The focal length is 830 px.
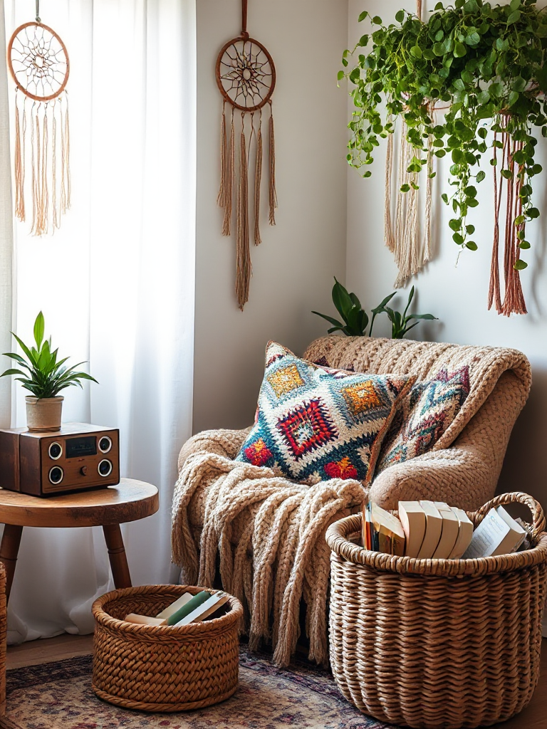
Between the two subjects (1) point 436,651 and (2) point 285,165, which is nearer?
(1) point 436,651

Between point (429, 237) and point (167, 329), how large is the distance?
0.91m

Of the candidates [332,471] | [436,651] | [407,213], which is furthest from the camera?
[407,213]

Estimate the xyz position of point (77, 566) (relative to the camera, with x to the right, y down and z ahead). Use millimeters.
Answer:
(-576, 595, 2434)

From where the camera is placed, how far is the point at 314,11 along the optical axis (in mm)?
3027

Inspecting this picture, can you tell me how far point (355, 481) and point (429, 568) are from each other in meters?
0.48

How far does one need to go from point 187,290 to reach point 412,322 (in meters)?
0.80

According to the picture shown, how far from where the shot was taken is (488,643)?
1.62 meters

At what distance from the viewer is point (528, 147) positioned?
2.20 metres

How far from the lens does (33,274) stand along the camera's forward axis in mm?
2359

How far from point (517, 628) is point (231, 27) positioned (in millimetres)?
2140

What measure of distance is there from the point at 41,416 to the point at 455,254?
1.39 m

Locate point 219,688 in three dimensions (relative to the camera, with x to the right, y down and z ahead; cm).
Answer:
(-12, 71, 180)

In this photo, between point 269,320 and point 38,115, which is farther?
point 269,320

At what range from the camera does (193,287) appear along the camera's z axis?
102 inches

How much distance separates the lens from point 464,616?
1.60 metres

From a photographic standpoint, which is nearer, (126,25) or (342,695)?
(342,695)

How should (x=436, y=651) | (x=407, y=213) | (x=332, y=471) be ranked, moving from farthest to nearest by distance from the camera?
(x=407, y=213), (x=332, y=471), (x=436, y=651)

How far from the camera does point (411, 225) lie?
2771 mm

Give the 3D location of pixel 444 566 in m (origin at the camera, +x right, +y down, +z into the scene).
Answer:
(0.33, 0.39, 1.58)

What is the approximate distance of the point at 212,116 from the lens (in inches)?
109

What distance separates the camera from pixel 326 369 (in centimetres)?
243

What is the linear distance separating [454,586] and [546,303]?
1.04 m
